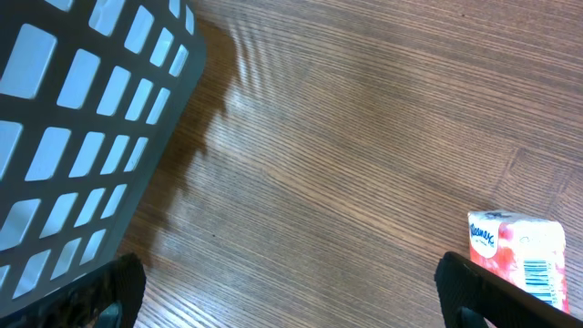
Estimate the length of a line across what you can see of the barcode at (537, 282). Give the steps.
Physical size: about 1.3 cm
Edges: (526, 285), (551, 280)
Size in the image = sqrt((551 - 526)^2 + (285 - 280)^2) = 25 px
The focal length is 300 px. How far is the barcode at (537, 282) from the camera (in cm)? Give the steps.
Distance = focal length * physical size / size in the image = 300 * 1.3 / 25 = 15.6 cm
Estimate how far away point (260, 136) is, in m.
0.243
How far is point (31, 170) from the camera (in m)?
0.127
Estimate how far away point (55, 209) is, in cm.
15.0
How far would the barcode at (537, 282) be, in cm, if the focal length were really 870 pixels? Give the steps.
Distance = focal length * physical size / size in the image = 870 * 1.3 / 25 = 45.2 cm
